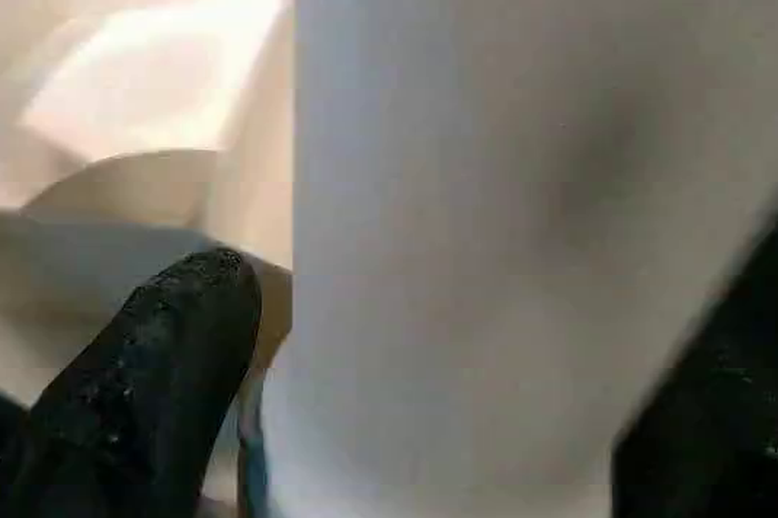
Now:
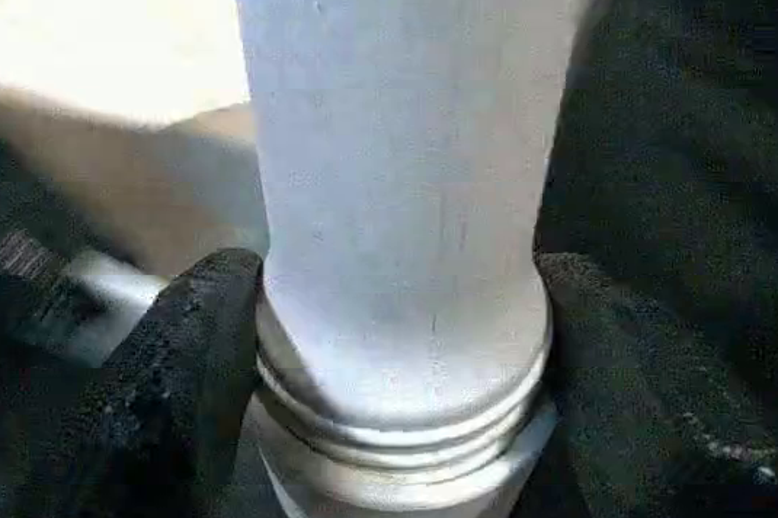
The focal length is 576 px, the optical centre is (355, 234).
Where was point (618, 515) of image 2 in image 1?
on the gripper
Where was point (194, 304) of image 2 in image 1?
on the gripper
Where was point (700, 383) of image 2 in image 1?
on the gripper
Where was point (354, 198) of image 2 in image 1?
moved
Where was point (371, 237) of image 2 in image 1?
moved
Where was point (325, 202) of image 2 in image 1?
moved
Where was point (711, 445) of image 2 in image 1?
on the gripper
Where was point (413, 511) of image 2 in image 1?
out of view
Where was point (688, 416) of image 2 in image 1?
on the gripper
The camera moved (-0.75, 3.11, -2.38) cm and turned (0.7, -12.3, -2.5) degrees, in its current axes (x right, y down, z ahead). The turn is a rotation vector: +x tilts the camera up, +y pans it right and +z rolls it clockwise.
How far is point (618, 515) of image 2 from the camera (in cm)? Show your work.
Same point in image 1: it moves with the camera, so can't triangulate
Depth by eye ≈ 7.5 cm
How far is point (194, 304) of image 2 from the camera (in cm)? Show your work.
Same point in image 1: it moves with the camera, so can't triangulate
Depth by eye ≈ 8.2 cm
